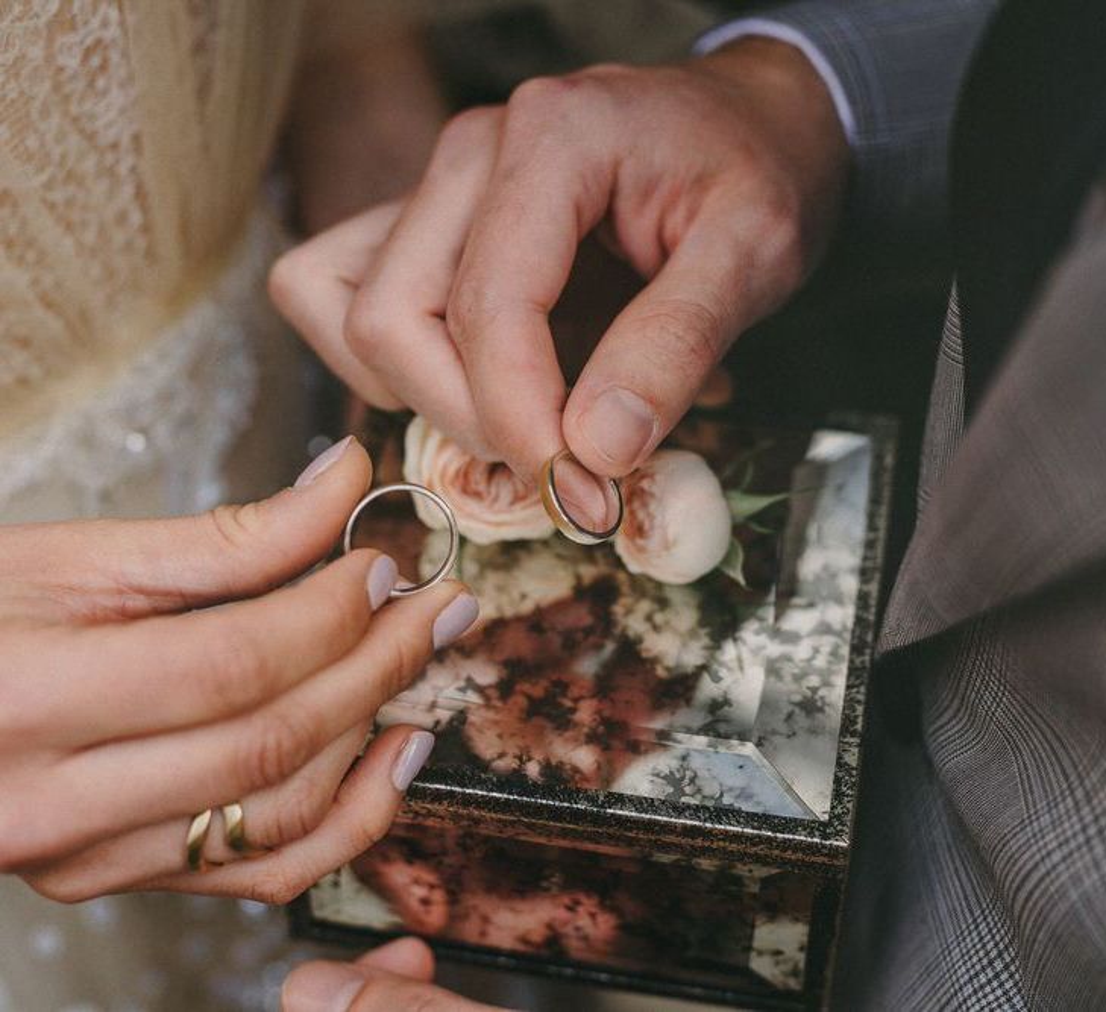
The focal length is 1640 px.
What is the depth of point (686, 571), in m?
0.30
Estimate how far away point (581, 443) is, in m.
0.28
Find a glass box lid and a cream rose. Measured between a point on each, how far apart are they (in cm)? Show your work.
Glass box lid: at (669, 665), depth ≈ 28.9 cm
Cream rose: at (472, 490), depth ≈ 30.7 cm
Gap across the image ≈ 4.7 cm
Depth gap = 30.7 - 28.9 = 1.8 cm
Straight-line distance = √(gap across the image² + depth gap²) = √(4.7² + 1.8²) = 5.0 cm
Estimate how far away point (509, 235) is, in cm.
29.3
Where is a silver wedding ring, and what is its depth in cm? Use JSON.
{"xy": [445, 513], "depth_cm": 30.6}
